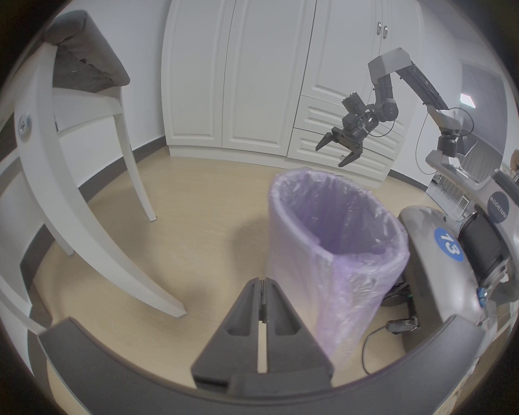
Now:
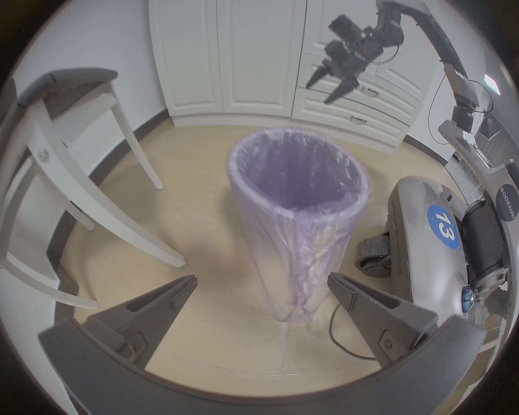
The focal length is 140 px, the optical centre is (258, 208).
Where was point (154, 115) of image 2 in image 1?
[150, 141]
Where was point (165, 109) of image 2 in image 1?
[162, 136]
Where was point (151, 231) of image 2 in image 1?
[140, 269]
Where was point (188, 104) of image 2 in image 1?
[187, 135]
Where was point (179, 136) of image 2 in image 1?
[174, 167]
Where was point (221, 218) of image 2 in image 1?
[225, 259]
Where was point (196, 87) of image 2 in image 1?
[198, 119]
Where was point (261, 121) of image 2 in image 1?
[258, 158]
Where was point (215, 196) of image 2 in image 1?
[217, 234]
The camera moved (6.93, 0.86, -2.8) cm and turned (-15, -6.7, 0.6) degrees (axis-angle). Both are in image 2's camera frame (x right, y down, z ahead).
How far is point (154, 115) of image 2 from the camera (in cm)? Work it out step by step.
In image 1: (150, 141)
Lens distortion: too large to triangulate
Depth ≈ 78.7 cm
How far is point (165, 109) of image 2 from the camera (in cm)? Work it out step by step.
In image 1: (162, 136)
Lens distortion: too large to triangulate
Depth ≈ 86.0 cm
